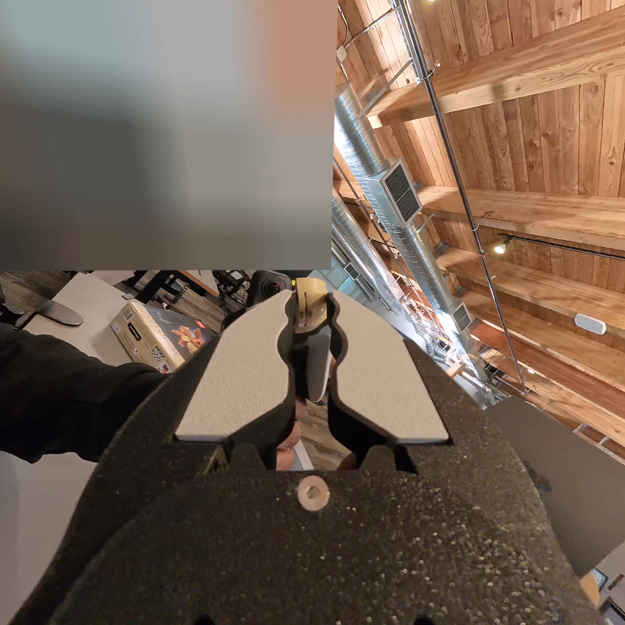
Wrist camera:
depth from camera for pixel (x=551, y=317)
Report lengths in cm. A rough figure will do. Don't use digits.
Three hundred ninety-two centimetres
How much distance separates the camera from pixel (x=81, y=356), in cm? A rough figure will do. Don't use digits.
Twenty-nine centimetres
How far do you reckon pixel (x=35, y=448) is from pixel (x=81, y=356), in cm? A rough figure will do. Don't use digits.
Nine centimetres
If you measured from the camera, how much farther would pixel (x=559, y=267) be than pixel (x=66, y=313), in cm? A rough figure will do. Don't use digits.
Two hundred fifty-three centimetres
